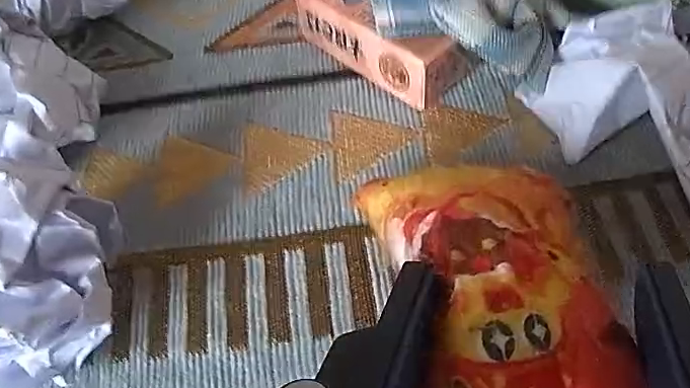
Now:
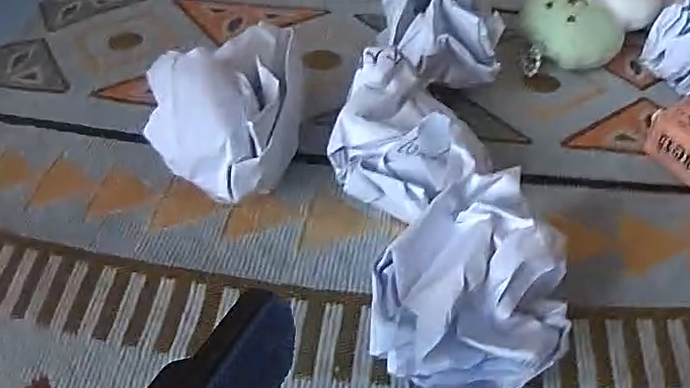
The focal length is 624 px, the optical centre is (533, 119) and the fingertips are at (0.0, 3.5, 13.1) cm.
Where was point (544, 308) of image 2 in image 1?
[74, 268]
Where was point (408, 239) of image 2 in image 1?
out of view
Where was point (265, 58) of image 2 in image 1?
out of view
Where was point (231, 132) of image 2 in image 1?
out of view
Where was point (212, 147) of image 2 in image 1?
out of view
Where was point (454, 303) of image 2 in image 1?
out of view
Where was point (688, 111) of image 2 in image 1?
out of view
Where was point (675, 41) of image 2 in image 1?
out of view
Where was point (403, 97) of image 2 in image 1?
out of view
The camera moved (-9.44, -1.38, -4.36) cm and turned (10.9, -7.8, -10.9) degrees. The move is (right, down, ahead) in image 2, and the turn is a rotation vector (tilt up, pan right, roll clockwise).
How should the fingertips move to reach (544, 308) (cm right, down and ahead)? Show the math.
Match in image 1: (74, 268)
Lens distortion: too large to triangulate
Estimated depth ≈ 15.4 cm
Right of the camera = (x − centre x) × depth / focal length = (544 − 533) × 15.4 / 624 = 0.3 cm
Down from the camera = (y − centre y) × depth / focal length = (308 − 119) × 15.4 / 624 = 4.7 cm
Offset = (right, down, depth) − fingertips = (0.3, 4.7, 15.4) − (0.0, 3.5, 13.1) = (0.3, 1.2, 2.3) cm
Between the fingers? no
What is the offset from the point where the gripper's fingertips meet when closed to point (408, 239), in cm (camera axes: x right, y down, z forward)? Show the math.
Match in image 1: out of view, so can't triangulate
Estimated depth ≈ 14.0 cm
Right of the camera = (x − centre x) × depth / focal length = (408 − 533) × 14.0 / 624 = -2.8 cm
Down from the camera = (y − centre y) × depth / focal length = (239 − 119) × 14.0 / 624 = 2.7 cm
Offset = (right, down, depth) − fingertips = (-2.8, 2.7, 14.0) − (0.0, 3.5, 13.1) = (-2.8, -0.8, 0.9) cm
Between the fingers? maybe
